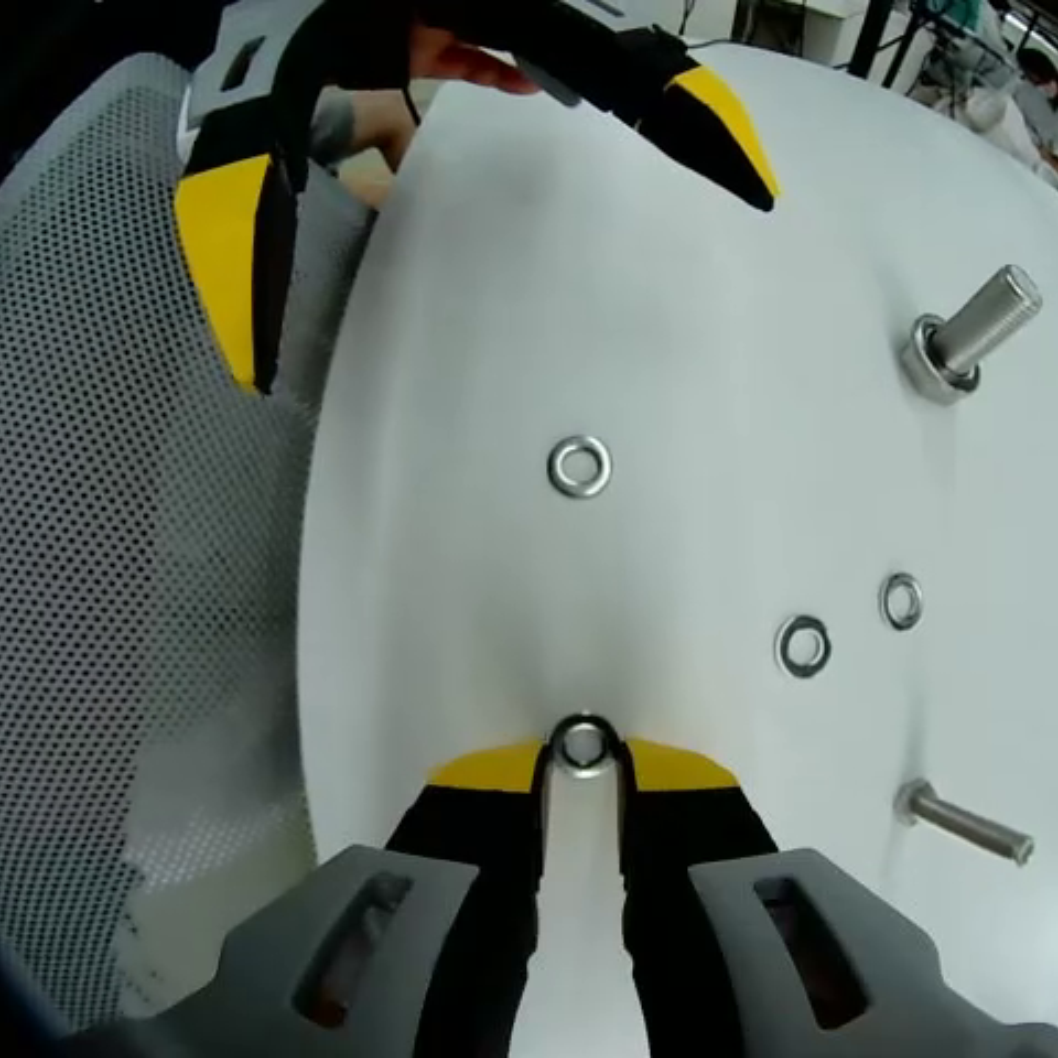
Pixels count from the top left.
Any idea how wide the lone washer is?
Looks like 19 millimeters.
the depth at the lone washer?
I'd estimate 140 millimeters.
